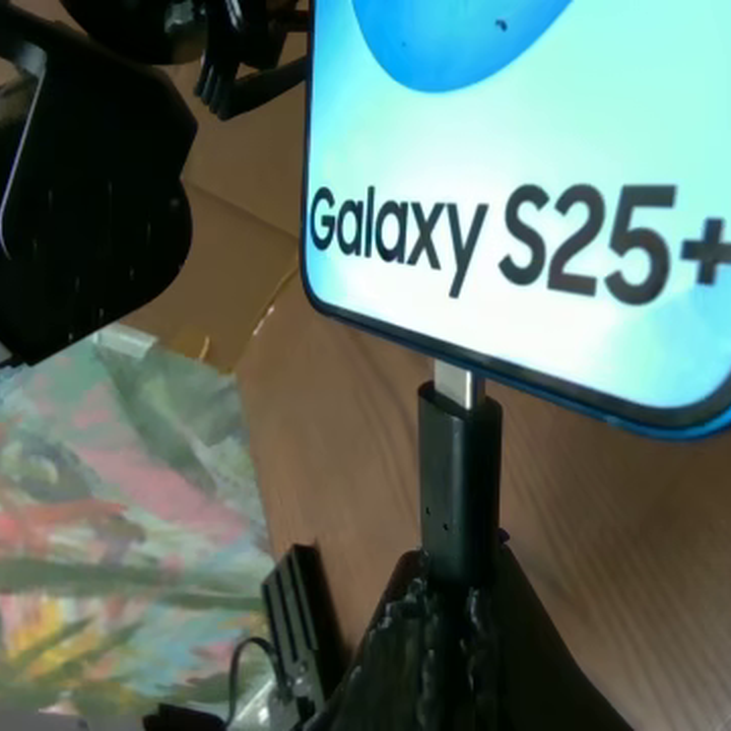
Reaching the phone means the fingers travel 1.5 cm to the right, 6.2 cm up and 0.2 cm back.
